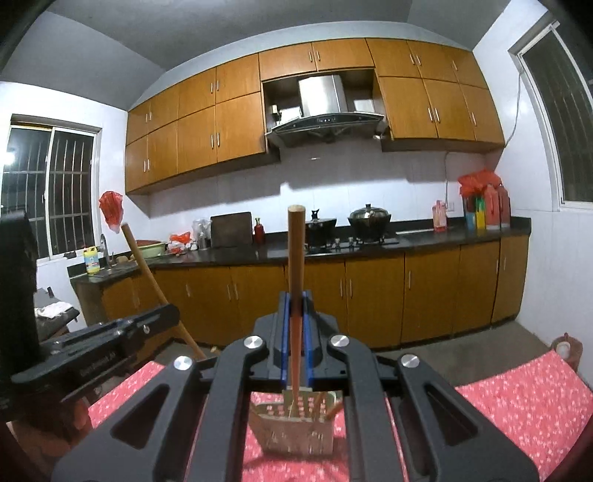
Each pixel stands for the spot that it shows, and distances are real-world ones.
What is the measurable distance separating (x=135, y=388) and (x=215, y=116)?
184.0cm

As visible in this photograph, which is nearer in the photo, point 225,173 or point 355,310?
point 355,310

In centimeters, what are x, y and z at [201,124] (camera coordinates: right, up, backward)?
(-78.7, 98.0, -159.6)

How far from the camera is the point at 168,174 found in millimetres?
1720

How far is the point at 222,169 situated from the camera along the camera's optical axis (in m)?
1.827

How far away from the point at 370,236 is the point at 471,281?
2.671 feet

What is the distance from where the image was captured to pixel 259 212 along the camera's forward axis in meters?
1.992

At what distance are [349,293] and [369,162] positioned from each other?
43.35 inches

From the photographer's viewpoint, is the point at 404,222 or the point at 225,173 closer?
the point at 404,222

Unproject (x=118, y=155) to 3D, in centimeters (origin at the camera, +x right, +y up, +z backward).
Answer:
(-187.1, 90.7, -173.3)

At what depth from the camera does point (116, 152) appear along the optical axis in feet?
5.600

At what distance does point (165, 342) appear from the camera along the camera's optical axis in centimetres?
164.7

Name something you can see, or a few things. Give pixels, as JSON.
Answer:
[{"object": "kitchen counter", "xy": [426, 237]}]

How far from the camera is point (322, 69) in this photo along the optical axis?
1373mm

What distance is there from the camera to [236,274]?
4.866 ft

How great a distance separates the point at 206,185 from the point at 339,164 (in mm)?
1274

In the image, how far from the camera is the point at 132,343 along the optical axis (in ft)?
0.302

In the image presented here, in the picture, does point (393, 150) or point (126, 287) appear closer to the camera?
point (126, 287)
